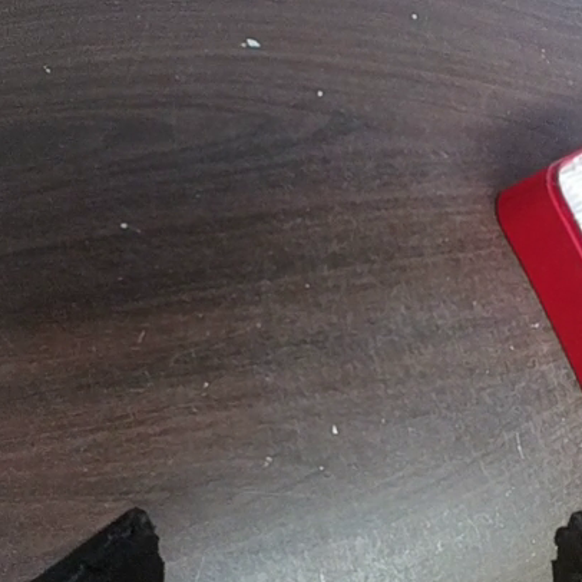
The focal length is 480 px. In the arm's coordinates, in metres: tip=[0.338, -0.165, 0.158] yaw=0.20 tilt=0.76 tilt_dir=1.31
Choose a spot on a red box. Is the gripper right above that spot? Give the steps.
Red box: at (539, 227)
Where the gripper would land: (242, 468)
Error right in the image ≈ 0.173 m
Error up in the image ≈ 0.143 m
Image right, in the arm's axes = (cos(yaw), sin(yaw)) = (cos(0.20), sin(0.20)) = (0.980, 0.199)
Image up, in the arm's axes = (-sin(yaw), cos(yaw)) = (-0.199, 0.980)
Move = error right × image right + error up × image up = 0.173 × (0.980, 0.199) + 0.143 × (-0.199, 0.980) = (0.141, 0.175) m
Target = tip + move = (0.338, -0.165) + (0.141, 0.175) = (0.479, 0.010) m
Length of the move = √(0.141² + 0.175²) = 0.225 m
Lined up (within 0.02 m)? 0.225 ≥ 0.02, so no
